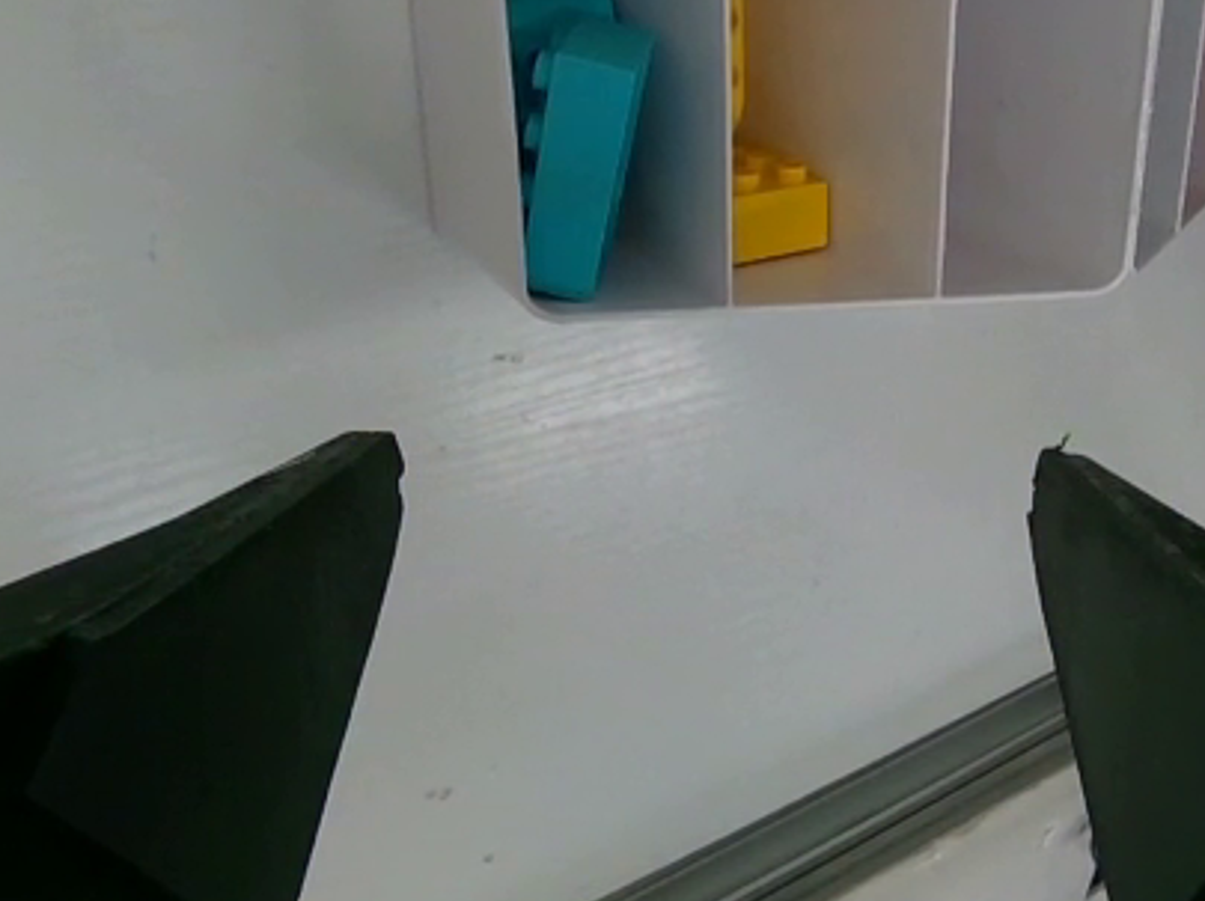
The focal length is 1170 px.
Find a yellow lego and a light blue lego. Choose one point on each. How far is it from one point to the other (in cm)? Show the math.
Yellow lego: at (778, 194), depth ≈ 32.6 cm
Light blue lego: at (593, 66), depth ≈ 26.8 cm
Difference across the image ≈ 4.9 cm
Depth difference = 32.6 − 26.8 = 5.8 cm
Straight-line distance = √(difference across the image² + depth difference²) = √(4.9² + 5.8²) = 7.6 cm
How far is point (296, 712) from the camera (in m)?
0.119
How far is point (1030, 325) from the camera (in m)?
0.506
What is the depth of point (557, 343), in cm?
37.9
